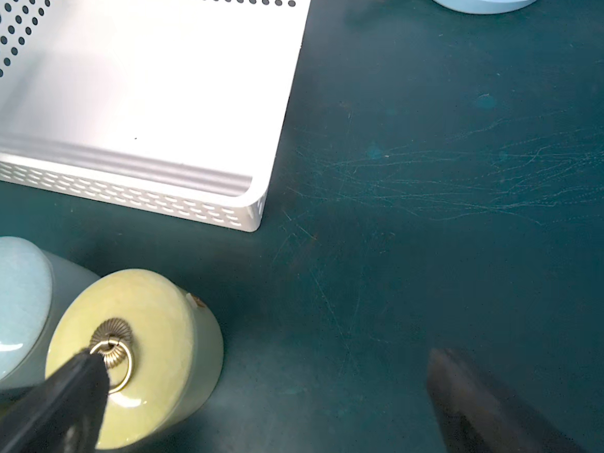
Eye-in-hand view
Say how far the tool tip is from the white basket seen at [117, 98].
348 mm

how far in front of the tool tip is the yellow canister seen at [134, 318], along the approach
72 mm

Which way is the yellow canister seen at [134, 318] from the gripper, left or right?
left

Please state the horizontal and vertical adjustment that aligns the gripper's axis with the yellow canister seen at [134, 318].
68 mm to the left, 56 mm down

